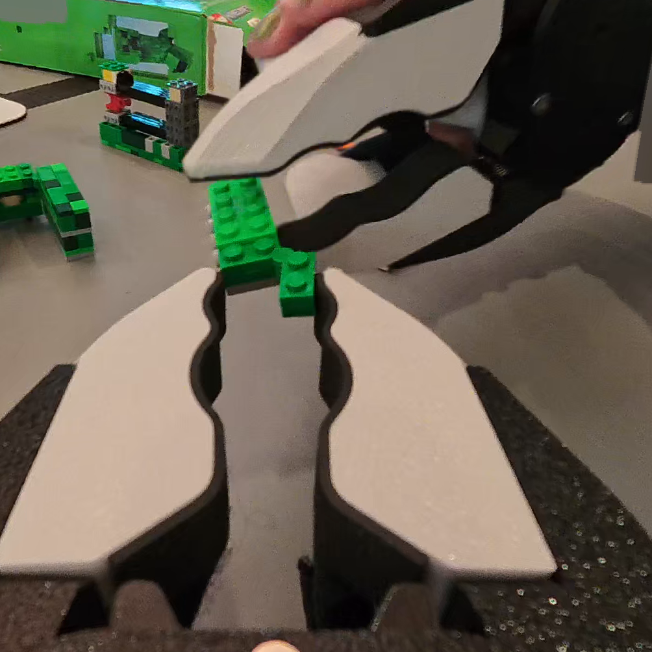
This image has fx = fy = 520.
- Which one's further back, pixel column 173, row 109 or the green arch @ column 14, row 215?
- Between pixel column 173, row 109 and the green arch @ column 14, row 215, the one lying at greater depth is pixel column 173, row 109.
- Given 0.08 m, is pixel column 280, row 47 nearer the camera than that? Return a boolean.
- false
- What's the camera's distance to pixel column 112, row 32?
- Pixel column 112, row 32 has a depth from the camera of 0.491 m.
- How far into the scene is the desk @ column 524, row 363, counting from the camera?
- Seen from the camera, the desk @ column 524, row 363 lies at a depth of 0.273 m.
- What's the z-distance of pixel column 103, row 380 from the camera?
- In camera coordinates, pixel column 103, row 380 has a depth of 0.087 m.
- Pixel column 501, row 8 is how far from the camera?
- The estimated depth of pixel column 501, row 8 from the camera is 0.141 m.
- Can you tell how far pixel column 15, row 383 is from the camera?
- From where the picture was taken, pixel column 15, row 383 is about 0.207 m away.
